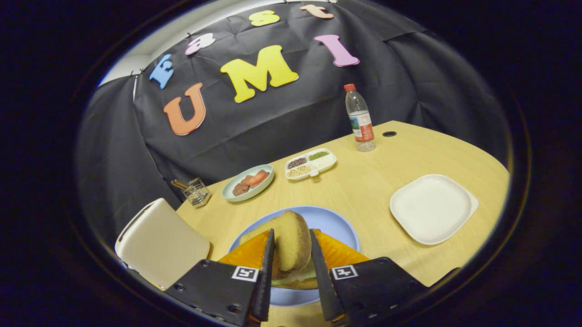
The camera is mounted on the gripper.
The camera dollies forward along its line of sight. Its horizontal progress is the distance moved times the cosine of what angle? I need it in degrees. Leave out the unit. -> 21
